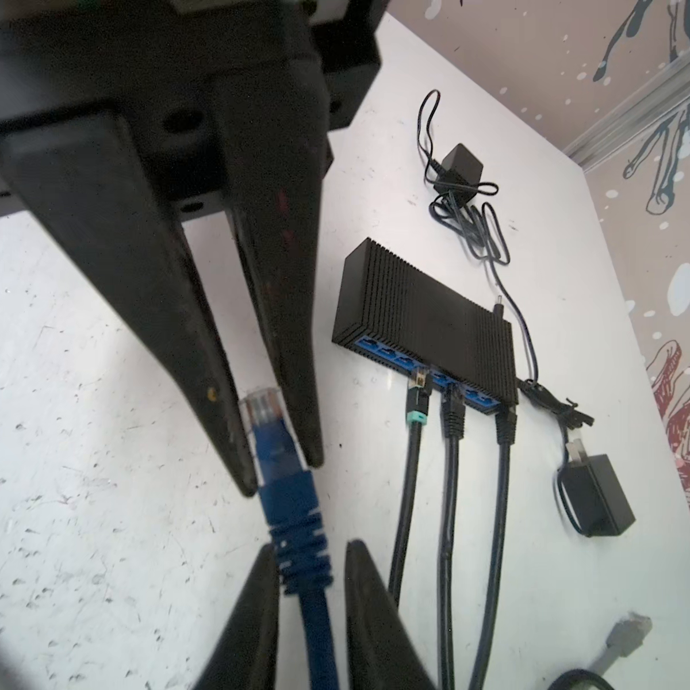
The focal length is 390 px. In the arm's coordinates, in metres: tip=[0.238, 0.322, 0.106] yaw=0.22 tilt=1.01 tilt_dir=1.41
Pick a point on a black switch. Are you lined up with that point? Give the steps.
Black switch: pixel (428, 322)
Where the gripper would land if lowered vertically: (310, 561)
Gap right in the picture ≈ 0.130 m
Gap up in the picture ≈ 0.125 m
Picture right, in the arm's axes = (cos(yaw), sin(yaw)) = (cos(0.22), sin(0.22)) = (0.976, 0.218)
Picture up, in the arm's axes = (-sin(yaw), cos(yaw)) = (-0.218, 0.976)
Move = gap right × picture right + gap up × picture up = 0.130 × (0.976, 0.218) + 0.125 × (-0.218, 0.976) = (0.100, 0.150) m
Goal = tip + move = (0.238, 0.322) + (0.100, 0.150) = (0.338, 0.472) m
Length of the move = √(0.100² + 0.150²) = 0.180 m
Lined up (within 0.02 m)? 0.180 ≥ 0.02, so no
